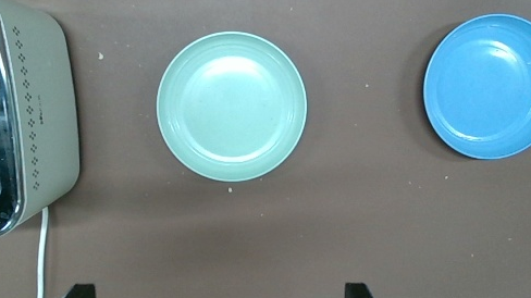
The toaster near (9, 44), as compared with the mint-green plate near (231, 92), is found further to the left in the image.
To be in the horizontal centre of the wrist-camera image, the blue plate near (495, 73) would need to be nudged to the left.
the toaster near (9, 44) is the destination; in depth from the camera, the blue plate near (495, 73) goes closer
